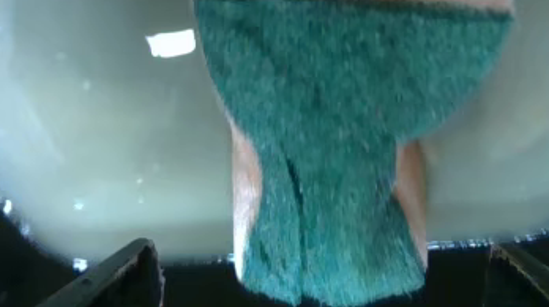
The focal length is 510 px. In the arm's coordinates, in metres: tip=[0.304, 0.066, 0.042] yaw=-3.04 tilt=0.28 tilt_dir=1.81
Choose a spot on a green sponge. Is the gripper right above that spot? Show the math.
Green sponge: pixel (344, 70)
Going straight down, the gripper lands at: (317, 201)
Gap right in the picture ≈ 0.005 m
Gap up in the picture ≈ 0.033 m
Picture right, in the arm's axes = (cos(yaw), sin(yaw)) = (cos(-3.04), sin(-3.04)) = (-0.995, -0.101)
Picture up, in the arm's axes = (-sin(yaw), cos(yaw)) = (0.101, -0.995)
Move = gap right · picture right + gap up · picture up = 0.005 · (-0.995, -0.101) + 0.033 · (0.101, -0.995) = (-0.002, -0.033) m
New position = tip + move = (0.304, 0.066) + (-0.002, -0.033) = (0.302, 0.033) m
Length of the move = √((-0.002)² + (-0.033)²) = 0.033 m
Lined up (within 0.02 m)? 0.033 ≥ 0.02, so no
